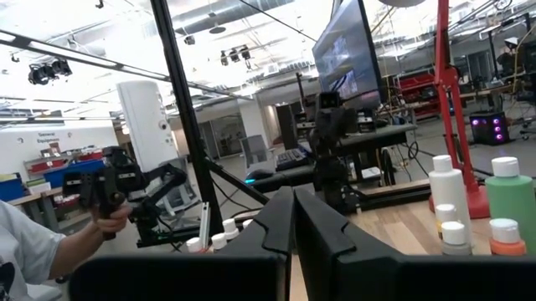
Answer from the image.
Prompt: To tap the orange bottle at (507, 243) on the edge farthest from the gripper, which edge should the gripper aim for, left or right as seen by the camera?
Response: right

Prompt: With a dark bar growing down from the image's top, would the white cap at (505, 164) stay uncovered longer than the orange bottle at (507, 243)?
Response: no

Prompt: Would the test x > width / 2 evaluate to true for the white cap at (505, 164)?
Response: yes

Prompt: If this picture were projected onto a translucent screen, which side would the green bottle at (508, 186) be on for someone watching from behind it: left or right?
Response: left

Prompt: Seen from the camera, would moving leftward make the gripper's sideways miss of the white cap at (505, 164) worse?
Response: yes

